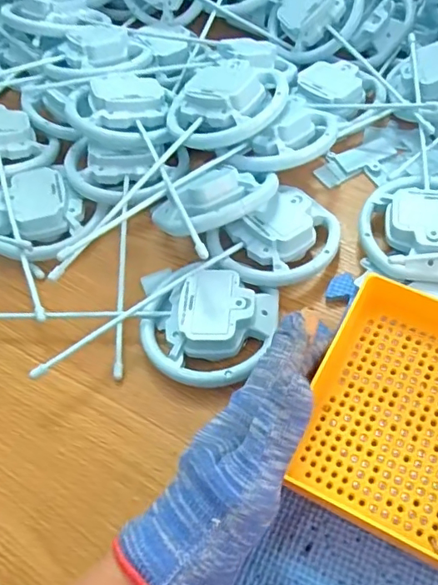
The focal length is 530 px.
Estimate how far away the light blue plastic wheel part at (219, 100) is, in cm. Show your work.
Edge pixels: (169, 107), (285, 107)
Real size: about 9.6 cm
Size in the image = 285 - 169 = 116 px
Depth = focal length * real size / size in the image = 530 * 9.6 / 116 = 43.9 cm
